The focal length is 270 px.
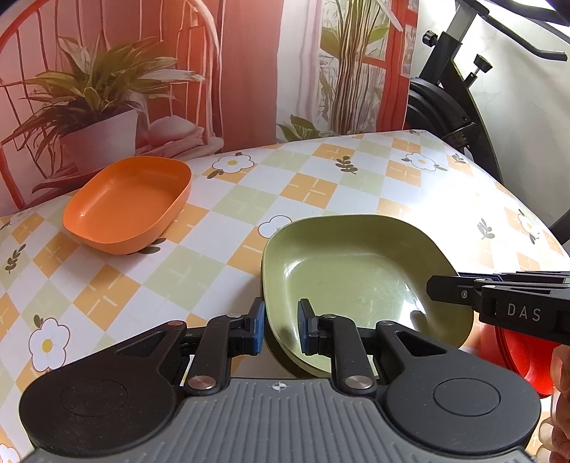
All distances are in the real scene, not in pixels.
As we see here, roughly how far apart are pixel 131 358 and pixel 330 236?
0.187 m

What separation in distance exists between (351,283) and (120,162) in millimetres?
320

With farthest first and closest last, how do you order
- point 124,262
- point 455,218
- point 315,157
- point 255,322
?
point 315,157
point 455,218
point 124,262
point 255,322

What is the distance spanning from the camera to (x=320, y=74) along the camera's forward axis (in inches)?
18.60

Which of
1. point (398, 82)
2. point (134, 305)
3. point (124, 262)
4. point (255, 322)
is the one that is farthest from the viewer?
point (398, 82)

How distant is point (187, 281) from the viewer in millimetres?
227

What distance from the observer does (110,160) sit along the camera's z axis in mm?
383

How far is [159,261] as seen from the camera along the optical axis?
23.9 centimetres

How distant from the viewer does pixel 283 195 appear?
313mm

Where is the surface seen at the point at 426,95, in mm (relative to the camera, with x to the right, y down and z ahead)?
(443, -436, 626)

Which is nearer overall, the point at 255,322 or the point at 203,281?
the point at 255,322

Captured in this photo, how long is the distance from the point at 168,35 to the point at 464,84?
0.738 metres

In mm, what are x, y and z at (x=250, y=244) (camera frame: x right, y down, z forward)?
(-28, 3, 260)

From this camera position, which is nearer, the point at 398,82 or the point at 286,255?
the point at 286,255

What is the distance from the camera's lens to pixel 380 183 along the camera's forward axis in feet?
1.123

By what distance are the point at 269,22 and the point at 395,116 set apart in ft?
1.437

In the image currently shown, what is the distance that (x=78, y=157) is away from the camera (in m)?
0.347

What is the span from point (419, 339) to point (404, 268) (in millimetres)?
152

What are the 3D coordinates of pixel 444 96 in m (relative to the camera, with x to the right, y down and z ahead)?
(0.479, -0.418, 0.580)

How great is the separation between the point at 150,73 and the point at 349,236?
0.384 meters

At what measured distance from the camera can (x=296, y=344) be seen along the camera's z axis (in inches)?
6.32

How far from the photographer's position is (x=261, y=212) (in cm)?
29.3

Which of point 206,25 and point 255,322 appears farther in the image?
point 206,25
